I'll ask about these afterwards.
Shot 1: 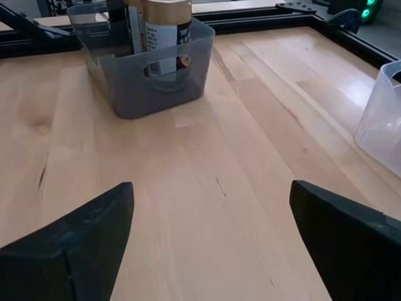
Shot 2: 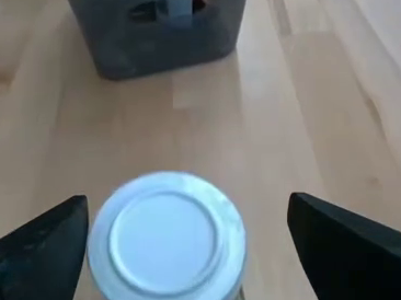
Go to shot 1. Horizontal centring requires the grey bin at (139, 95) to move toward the right.
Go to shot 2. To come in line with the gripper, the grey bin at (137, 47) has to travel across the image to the right.
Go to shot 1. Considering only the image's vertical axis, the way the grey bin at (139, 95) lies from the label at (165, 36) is down.
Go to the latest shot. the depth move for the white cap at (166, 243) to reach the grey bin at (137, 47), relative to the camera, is farther
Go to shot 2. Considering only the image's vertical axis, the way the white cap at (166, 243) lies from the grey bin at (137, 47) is down.
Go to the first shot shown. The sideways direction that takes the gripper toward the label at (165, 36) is left.
